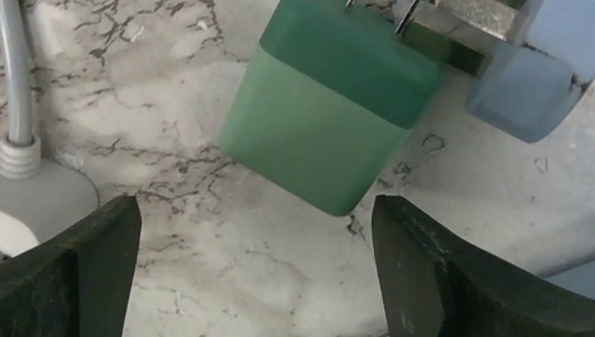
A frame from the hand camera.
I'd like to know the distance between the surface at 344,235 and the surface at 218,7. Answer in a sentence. The distance is about 7.8 cm.
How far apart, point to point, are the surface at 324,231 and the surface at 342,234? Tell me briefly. About 0.6 cm, straight-line.
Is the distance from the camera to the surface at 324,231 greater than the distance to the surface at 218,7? yep
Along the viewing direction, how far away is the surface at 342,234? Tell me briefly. Approximately 17.4 cm.
